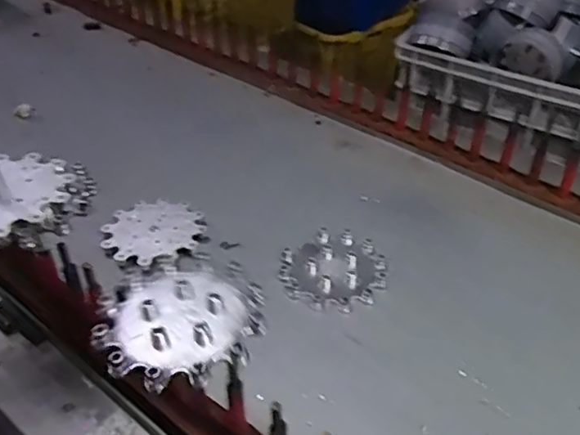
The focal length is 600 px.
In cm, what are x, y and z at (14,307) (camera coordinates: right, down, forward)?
(-36.4, 11.8, 80.6)

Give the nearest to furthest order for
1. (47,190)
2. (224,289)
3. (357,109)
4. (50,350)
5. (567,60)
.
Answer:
(224,289)
(47,190)
(50,350)
(357,109)
(567,60)

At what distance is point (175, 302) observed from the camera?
1.824 feet

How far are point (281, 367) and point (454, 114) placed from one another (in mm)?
562

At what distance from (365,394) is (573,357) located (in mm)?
259

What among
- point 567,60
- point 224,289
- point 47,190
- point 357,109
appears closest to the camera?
point 224,289

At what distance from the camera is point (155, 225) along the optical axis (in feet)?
3.011

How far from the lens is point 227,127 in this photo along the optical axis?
1.369 meters

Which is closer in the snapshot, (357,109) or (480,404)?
(480,404)

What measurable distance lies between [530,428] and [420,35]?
3.759ft

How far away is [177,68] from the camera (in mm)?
1407

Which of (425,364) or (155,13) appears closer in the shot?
(425,364)

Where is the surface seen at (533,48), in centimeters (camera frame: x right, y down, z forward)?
(59.8, -41.5, 146.5)

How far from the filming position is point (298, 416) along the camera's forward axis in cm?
66.5

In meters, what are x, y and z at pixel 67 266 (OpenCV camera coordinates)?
(-0.259, 0.057, 0.710)

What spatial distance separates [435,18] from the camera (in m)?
1.561

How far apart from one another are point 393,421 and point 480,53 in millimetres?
1197

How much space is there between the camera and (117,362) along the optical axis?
494mm

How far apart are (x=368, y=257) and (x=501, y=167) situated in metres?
0.311

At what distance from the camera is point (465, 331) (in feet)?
2.462

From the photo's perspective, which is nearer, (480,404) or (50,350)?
(480,404)

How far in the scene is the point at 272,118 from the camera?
1.294m

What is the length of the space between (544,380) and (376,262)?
26.5 centimetres
